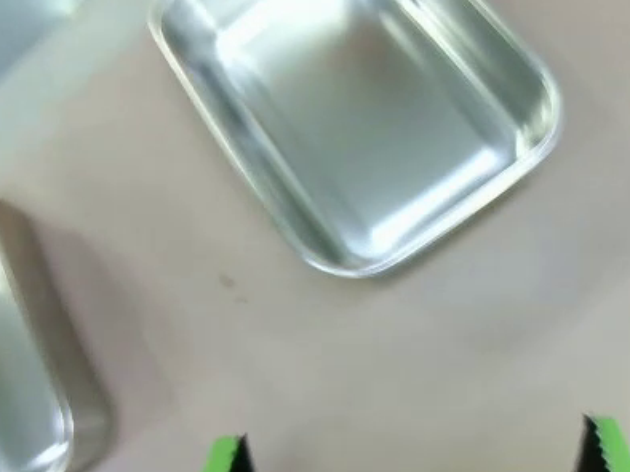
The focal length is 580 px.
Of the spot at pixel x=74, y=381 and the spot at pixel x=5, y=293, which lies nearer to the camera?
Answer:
It looks like the spot at pixel x=74, y=381 is nearer.
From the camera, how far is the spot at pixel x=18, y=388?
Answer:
It's 324 mm away.
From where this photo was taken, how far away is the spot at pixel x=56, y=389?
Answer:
Roughly 261 mm.
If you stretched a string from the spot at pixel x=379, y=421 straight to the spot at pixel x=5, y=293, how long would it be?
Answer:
Around 249 mm.
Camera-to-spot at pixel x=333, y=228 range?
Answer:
I'd say 293 mm.
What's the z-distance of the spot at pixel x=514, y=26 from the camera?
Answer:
The camera is 290 mm from the spot at pixel x=514, y=26.
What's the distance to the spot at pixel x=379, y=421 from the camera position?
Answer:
270 mm.
